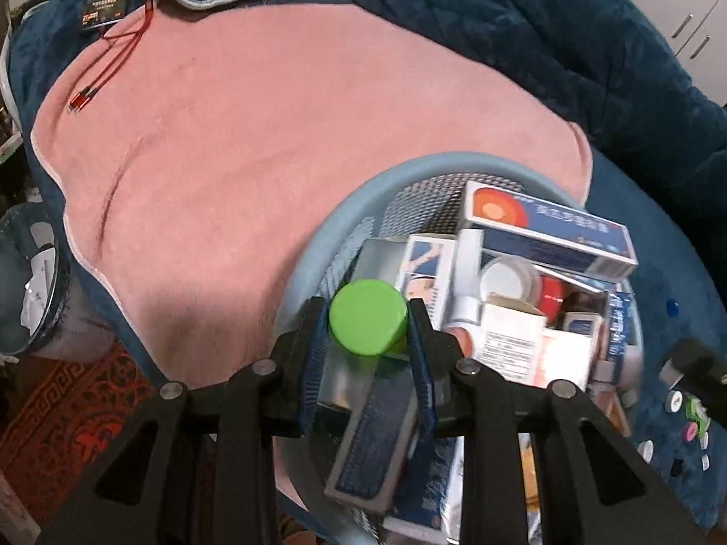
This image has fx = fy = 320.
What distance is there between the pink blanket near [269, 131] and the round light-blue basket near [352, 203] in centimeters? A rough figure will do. 14 cm
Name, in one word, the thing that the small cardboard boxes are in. basket
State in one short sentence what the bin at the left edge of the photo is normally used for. It is used for holding rubbish.
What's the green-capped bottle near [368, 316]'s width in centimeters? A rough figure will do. 3 cm
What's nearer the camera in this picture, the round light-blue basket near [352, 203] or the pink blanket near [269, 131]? The round light-blue basket
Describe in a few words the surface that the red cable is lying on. a soft pink blanket
